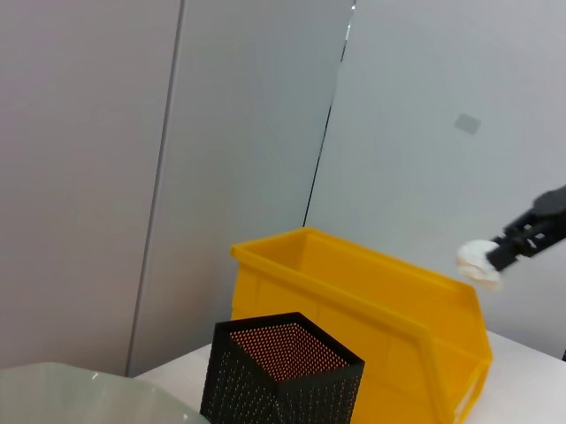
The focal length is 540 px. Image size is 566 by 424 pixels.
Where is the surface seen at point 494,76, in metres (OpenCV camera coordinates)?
(0.286, -0.181, 0.712)

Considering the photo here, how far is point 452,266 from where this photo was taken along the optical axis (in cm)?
77.5

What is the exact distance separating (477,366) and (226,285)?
0.966 feet

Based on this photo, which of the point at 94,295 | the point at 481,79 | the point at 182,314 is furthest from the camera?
the point at 481,79

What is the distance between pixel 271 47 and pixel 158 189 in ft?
0.725

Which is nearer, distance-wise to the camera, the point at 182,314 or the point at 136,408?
the point at 136,408

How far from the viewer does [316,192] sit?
0.851 meters

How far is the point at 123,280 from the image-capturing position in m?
0.472

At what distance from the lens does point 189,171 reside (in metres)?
0.509

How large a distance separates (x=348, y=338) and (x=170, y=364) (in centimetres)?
17.6

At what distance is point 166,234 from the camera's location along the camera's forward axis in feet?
1.664

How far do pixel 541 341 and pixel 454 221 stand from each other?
0.648ft

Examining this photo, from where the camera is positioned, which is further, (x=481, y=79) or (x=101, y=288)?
(x=481, y=79)

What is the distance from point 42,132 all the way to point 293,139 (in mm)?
406

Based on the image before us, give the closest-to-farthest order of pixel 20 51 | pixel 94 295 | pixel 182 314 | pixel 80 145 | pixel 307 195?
1. pixel 20 51
2. pixel 80 145
3. pixel 94 295
4. pixel 182 314
5. pixel 307 195

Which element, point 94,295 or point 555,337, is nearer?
point 94,295

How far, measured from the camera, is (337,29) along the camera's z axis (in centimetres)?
75.4

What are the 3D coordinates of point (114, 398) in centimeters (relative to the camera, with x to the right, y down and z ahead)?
(-10.8, 12.3, 36.3)

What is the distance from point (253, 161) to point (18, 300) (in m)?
0.313

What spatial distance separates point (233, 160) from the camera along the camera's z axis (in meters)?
0.579

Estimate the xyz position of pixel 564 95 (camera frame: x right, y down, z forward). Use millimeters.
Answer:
(360, -149, 680)

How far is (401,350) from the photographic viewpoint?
15.83 inches

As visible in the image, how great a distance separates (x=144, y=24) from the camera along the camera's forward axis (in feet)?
1.327
